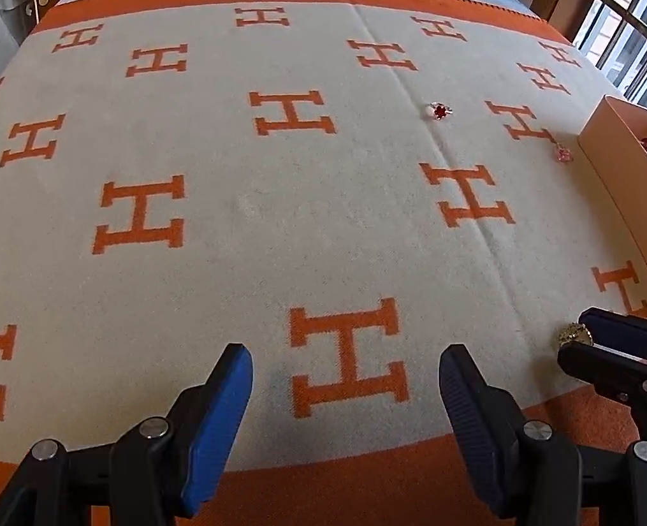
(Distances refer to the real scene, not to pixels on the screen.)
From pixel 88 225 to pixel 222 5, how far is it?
0.864 feet

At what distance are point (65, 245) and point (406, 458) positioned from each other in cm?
17.8

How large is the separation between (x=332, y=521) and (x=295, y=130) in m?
0.196

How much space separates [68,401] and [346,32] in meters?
0.324

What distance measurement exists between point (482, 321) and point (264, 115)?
16.6 cm

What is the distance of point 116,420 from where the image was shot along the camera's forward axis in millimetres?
127

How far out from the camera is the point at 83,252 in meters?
0.160

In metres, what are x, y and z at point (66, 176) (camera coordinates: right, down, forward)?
(-0.144, -0.047, 0.182)

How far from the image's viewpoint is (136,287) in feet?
0.512

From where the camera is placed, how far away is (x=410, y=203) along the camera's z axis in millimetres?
197

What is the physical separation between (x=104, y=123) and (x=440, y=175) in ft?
0.678

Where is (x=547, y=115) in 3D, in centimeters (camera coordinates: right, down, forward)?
(18.6, -12.2, 27.1)

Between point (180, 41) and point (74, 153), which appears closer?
point (74, 153)

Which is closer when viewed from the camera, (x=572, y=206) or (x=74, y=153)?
(x=74, y=153)

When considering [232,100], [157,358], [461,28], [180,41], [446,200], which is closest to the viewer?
[157,358]

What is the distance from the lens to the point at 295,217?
0.184 meters

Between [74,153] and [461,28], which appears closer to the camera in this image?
[74,153]

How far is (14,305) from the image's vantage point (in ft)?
0.463

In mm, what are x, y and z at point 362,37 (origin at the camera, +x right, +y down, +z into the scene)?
(31, -190, 291)

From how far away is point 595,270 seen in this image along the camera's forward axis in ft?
0.627

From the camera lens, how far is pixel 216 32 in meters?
0.272

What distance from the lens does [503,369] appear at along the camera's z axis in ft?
0.509

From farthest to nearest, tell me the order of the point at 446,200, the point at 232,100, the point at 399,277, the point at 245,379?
1. the point at 232,100
2. the point at 446,200
3. the point at 399,277
4. the point at 245,379
